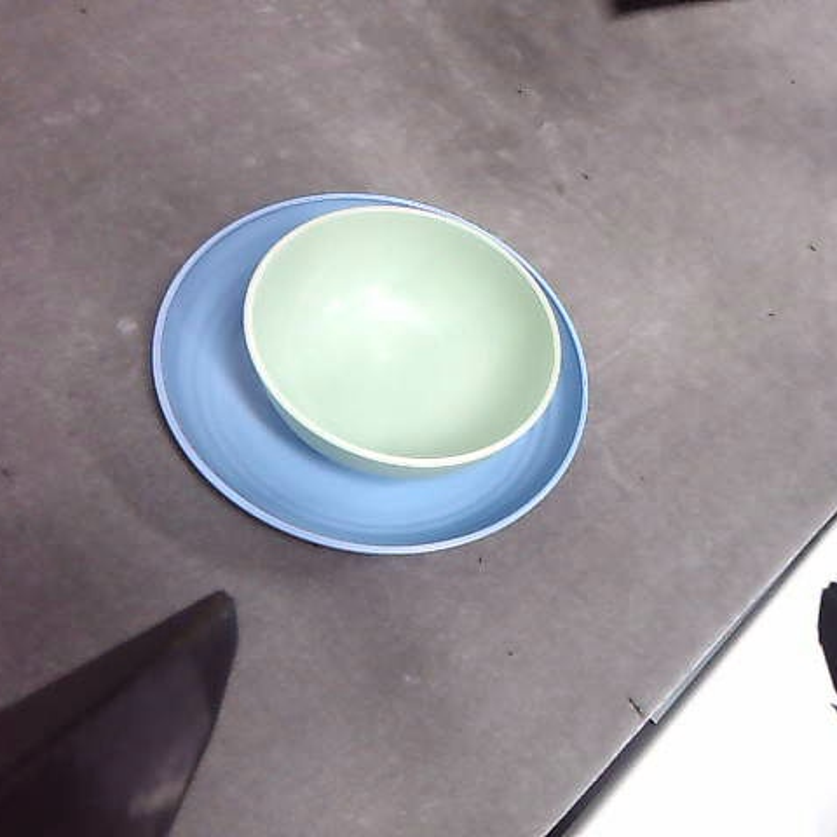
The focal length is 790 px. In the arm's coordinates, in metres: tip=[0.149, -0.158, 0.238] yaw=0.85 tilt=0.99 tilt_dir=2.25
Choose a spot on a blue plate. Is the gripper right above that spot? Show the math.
Blue plate: at (222, 417)
Going straight down, the gripper lands at: (390, 823)
Gap right in the image ≈ -0.092 m
Gap up in the image ≈ 0.160 m
Image right, in the arm's axes = (cos(yaw), sin(yaw)) = (cos(0.85), sin(0.85)) = (0.660, 0.751)
Image up, in the arm's axes = (-sin(yaw), cos(yaw)) = (-0.751, 0.660)
Move = gap right × image right + gap up × image up = -0.092 × (0.660, 0.751) + 0.160 × (-0.751, 0.660) = (-0.181, 0.037) m
Target = tip + move = (0.149, -0.158) + (-0.181, 0.037) = (-0.032, -0.121) m
Distance to move = √((-0.181)² + 0.037²) = 0.185 m
Lined up (within 0.02 m)? 0.185 ≥ 0.02, so no
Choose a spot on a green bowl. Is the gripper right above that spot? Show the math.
Green bowl: at (403, 340)
Going straight down, the gripper lands at: (390, 823)
Gap right in the image ≈ -0.017 m
Gap up in the image ≈ 0.217 m
Image right, in the arm's axes = (cos(yaw), sin(yaw)) = (cos(0.85), sin(0.85)) = (0.660, 0.751)
Image up, in the arm's axes = (-sin(yaw), cos(yaw)) = (-0.751, 0.660)
Move = gap right × image right + gap up × image up = -0.017 × (0.660, 0.751) + 0.217 × (-0.751, 0.660) = (-0.174, 0.130) m
Target = tip + move = (0.149, -0.158) + (-0.174, 0.130) = (-0.025, -0.028) m
Distance to move = √((-0.174)² + 0.130²) = 0.217 m
Lined up (within 0.02 m)? 0.217 ≥ 0.02, so no
